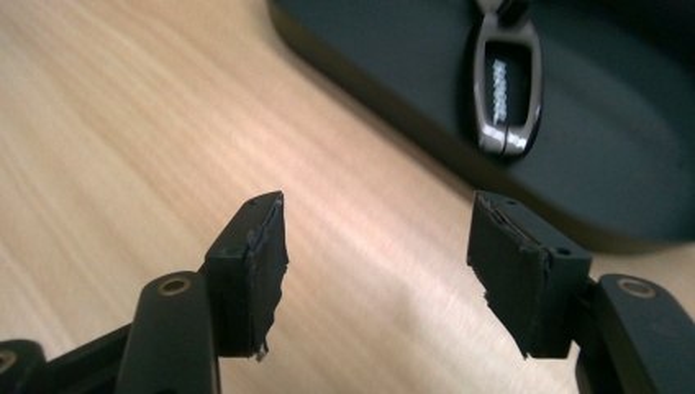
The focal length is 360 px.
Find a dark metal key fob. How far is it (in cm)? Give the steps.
Location: (507, 68)
Endpoints: (472, 78), (541, 78)
Size in pixels = 541 - 472 = 69 px
Physical size ≈ 3.5 cm
Depth = focal length × physical size / size in pixels = 360 × 3.5 / 69 = 18.3 cm
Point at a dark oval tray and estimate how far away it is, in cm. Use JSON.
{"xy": [602, 176], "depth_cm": 18.1}
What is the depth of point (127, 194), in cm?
18.1
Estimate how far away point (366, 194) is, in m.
0.180
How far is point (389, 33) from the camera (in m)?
0.220
